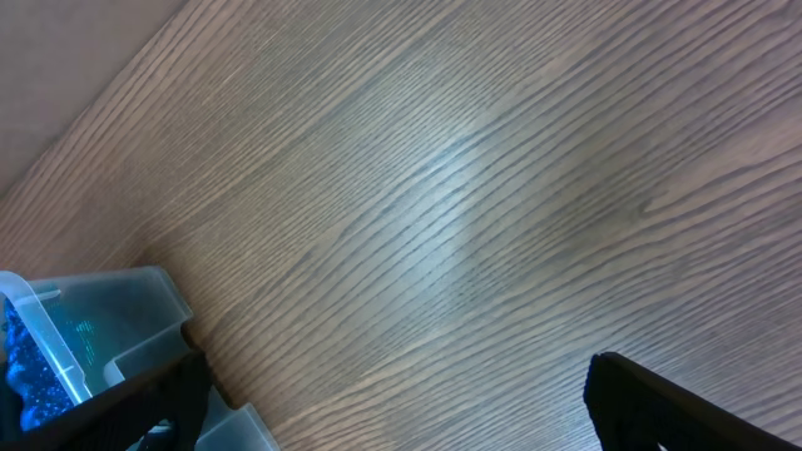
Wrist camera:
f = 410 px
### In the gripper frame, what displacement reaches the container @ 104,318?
24.2 centimetres to the left / 13.7 centimetres down / 19.5 centimetres forward.

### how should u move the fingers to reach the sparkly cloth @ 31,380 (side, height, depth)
27.6 centimetres to the left / 16.2 centimetres down / 15.3 centimetres forward.

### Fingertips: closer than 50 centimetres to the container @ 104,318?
Yes.

